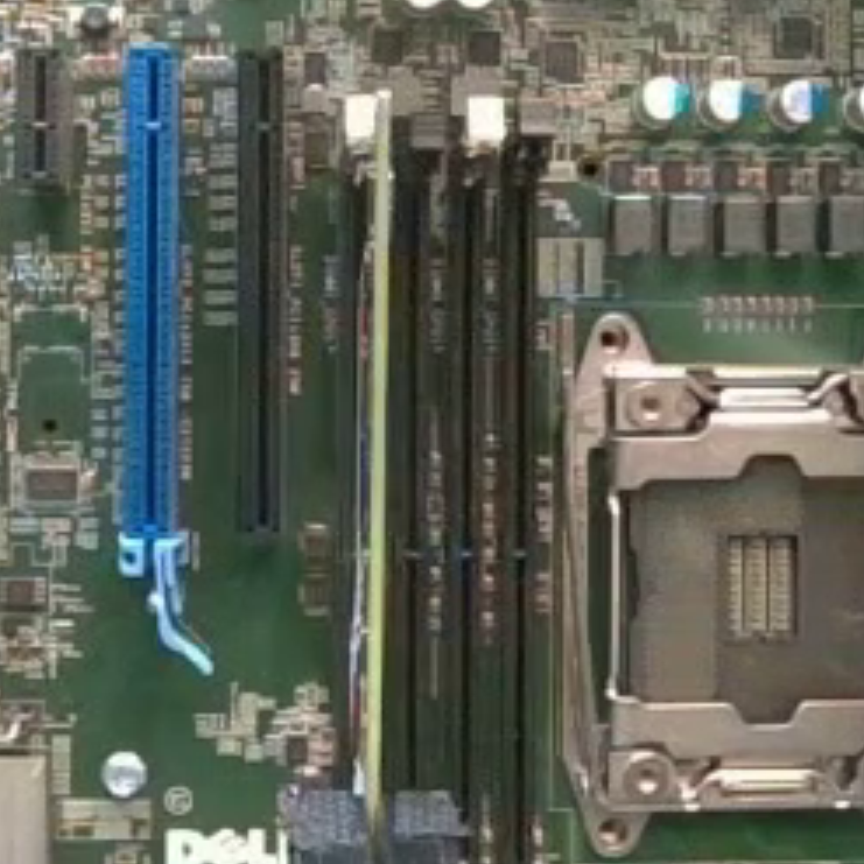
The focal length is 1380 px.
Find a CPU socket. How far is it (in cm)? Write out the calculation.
Location: (767, 638)
Edge pixels: (771, 369), (771, 809)
Size in pixels = 809 − 369 = 440 px
Real size ≈ 8.3 cm
Depth = focal length × real size ÷ size in pixels = 1380 × 8.3 ÷ 440 = 26.0 cm
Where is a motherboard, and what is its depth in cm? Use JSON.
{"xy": [432, 292], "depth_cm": 25.9}
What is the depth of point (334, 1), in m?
0.263
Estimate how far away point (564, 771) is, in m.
0.261
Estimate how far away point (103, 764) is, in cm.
26.0
